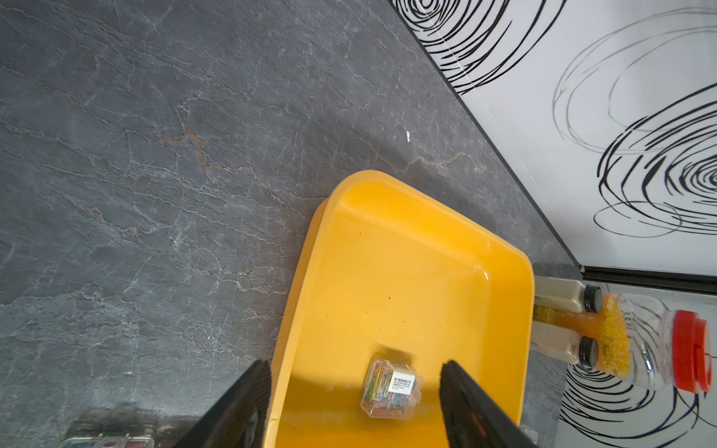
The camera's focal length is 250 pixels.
> I need the distance between the fingertips and the tray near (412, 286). Roughly is fine. Tell me briefly.
Approximately 24 cm.
